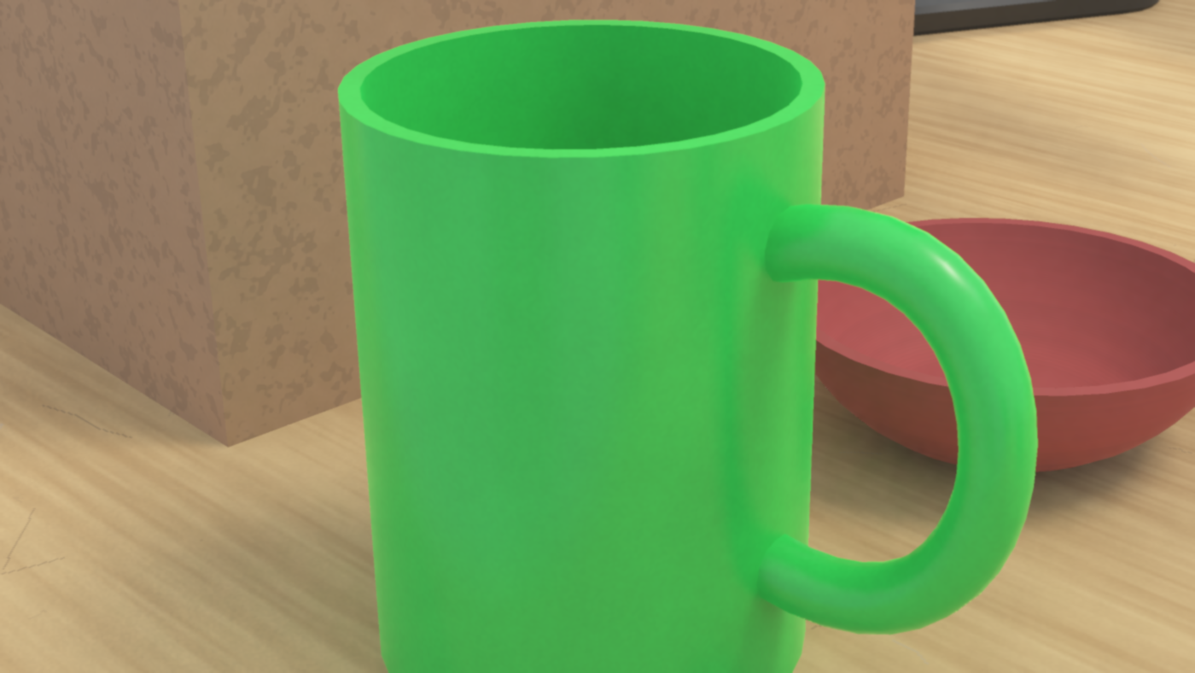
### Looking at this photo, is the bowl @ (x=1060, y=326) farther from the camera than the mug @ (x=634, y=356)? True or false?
true

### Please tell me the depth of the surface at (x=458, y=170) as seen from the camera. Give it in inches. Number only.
8.9

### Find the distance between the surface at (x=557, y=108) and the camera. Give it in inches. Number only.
11.2

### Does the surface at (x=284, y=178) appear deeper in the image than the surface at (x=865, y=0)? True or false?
false

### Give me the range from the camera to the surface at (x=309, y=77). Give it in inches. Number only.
13.1

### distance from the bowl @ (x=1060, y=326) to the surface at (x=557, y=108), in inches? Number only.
5.2

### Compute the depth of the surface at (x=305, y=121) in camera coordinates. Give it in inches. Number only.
13.2

